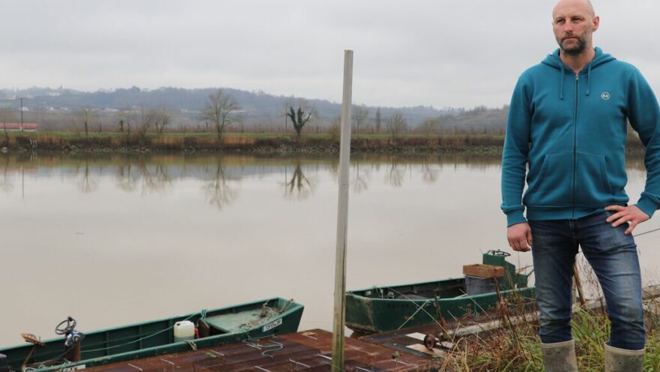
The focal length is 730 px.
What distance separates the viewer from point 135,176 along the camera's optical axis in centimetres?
3114

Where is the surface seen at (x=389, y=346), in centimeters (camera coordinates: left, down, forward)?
(-62, 167, 756)

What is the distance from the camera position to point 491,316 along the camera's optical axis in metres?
8.03

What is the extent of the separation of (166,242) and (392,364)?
10121 millimetres

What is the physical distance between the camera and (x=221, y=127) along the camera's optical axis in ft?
184

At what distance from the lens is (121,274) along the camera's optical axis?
13089 millimetres

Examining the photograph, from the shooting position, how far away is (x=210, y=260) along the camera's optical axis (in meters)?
14.4

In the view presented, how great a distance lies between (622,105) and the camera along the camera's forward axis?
3133 mm

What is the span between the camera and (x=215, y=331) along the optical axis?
28.2 ft

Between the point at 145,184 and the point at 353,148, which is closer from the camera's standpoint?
the point at 145,184

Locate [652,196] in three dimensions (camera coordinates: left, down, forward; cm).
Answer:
(-145, 5, 323)

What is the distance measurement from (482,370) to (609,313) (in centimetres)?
157

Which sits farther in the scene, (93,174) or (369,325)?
(93,174)

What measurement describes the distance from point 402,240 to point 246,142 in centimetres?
3319

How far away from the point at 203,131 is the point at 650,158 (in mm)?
55748

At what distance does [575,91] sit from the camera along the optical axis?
3.18 m

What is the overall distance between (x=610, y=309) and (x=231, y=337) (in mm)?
5377

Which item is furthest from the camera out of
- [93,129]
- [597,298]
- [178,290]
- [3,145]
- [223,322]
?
[93,129]

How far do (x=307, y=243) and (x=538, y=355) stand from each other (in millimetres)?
11943

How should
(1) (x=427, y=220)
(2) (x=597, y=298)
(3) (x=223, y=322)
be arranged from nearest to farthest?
(2) (x=597, y=298) → (3) (x=223, y=322) → (1) (x=427, y=220)

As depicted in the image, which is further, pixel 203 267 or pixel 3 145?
pixel 3 145

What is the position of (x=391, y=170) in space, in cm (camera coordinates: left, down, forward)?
(-315, -79, 3721)

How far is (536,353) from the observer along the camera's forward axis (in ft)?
14.5
